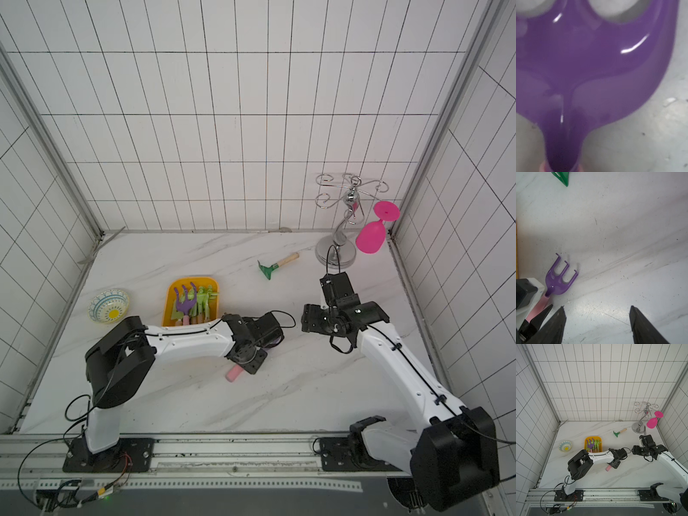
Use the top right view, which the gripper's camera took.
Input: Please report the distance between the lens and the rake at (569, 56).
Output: 74 millimeters
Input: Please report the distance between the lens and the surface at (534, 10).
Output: 73 millimeters
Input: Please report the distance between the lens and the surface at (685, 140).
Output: 92 millimeters
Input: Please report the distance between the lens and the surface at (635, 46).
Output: 76 millimeters
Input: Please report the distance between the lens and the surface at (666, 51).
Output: 80 millimeters
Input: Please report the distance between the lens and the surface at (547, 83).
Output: 76 millimeters
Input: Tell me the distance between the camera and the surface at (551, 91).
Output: 77 millimeters
